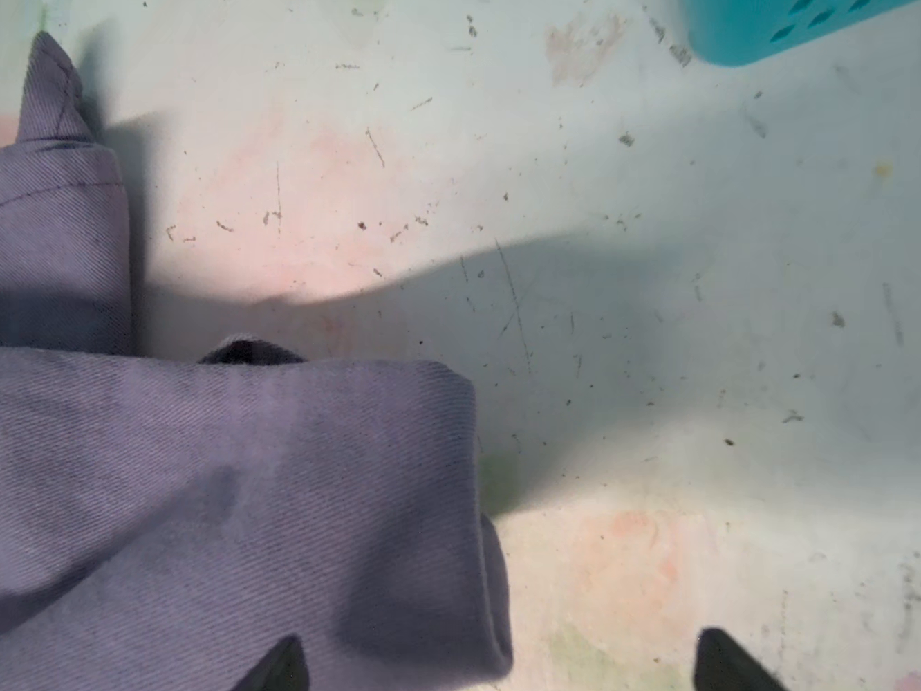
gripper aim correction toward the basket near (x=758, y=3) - 0.072 meters right, 0.117 meters up
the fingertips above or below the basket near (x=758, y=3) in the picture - below
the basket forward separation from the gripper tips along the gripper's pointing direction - 0.094 meters
